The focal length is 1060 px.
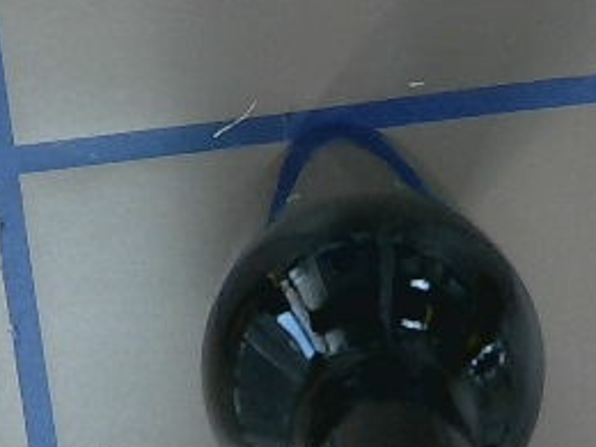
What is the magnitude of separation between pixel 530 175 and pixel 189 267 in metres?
0.124

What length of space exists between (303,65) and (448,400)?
0.192m

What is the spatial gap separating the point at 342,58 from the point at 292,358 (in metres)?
0.170

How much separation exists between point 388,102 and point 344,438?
0.205 meters

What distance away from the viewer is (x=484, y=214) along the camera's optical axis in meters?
0.372

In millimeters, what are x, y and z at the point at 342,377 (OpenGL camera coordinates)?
(8, -28, -202)

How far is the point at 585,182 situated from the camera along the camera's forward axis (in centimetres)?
36.9

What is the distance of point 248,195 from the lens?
372 mm

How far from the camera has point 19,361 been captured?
1.265ft

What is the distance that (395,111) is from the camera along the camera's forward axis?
36.5 centimetres

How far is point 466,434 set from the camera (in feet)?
0.601

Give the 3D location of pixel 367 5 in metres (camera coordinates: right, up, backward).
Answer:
(0.024, 0.074, -0.357)

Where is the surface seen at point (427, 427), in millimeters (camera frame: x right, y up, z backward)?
(21, -32, -173)

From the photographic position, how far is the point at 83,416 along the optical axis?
390 millimetres

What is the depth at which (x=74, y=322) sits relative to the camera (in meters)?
0.382

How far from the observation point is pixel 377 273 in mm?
215
